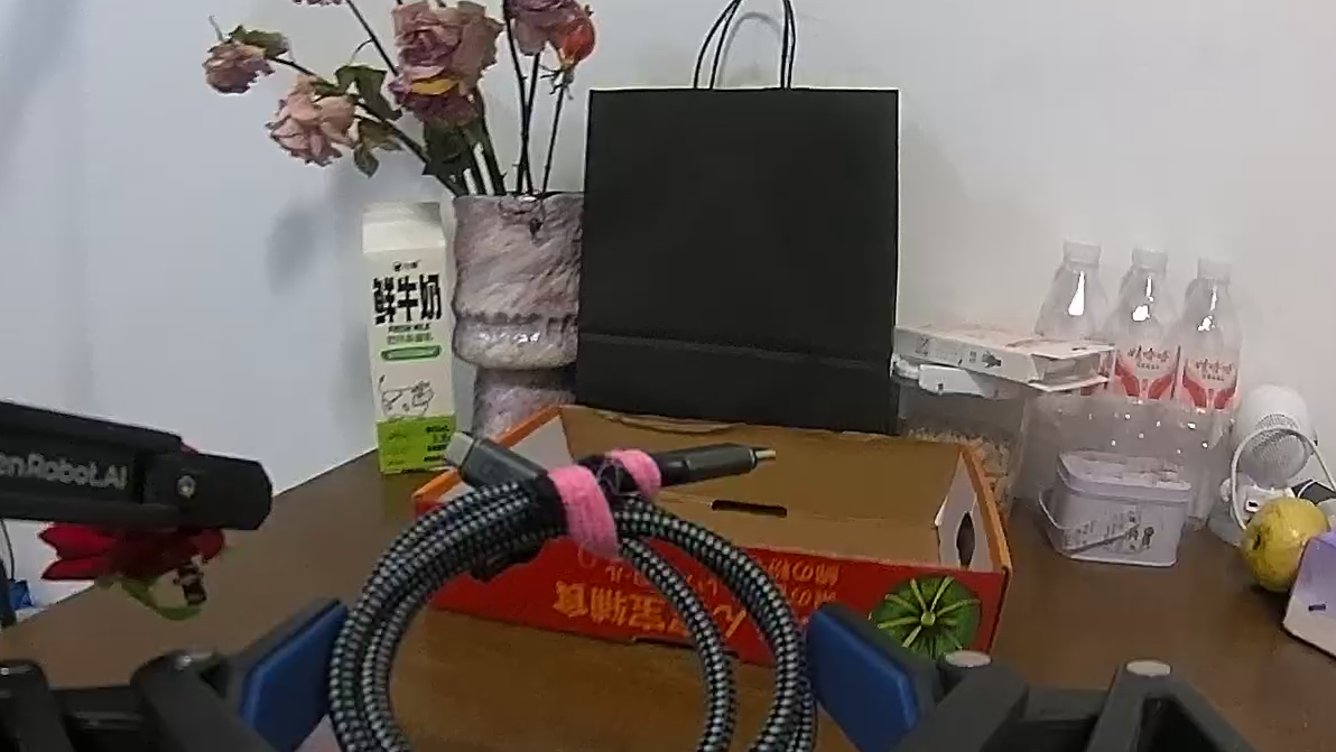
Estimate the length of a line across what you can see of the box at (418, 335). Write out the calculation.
Actual span ~ 7.1 cm
Edge pixels: (369, 339), (450, 334)
Apparent span = sqrt((450 - 369)**2 + (339 - 334)**2) = 81 px
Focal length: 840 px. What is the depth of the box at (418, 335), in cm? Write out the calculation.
Depth = focal length * actual span / apparent span = 840 * 7.1 / 81 = 73.6 cm
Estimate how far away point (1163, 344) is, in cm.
55.2
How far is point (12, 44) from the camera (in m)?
1.110
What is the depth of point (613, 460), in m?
0.167
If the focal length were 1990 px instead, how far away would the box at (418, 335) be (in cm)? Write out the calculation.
Depth = focal length * actual span / apparent span = 1990 * 7.1 / 81 = 174.4 cm
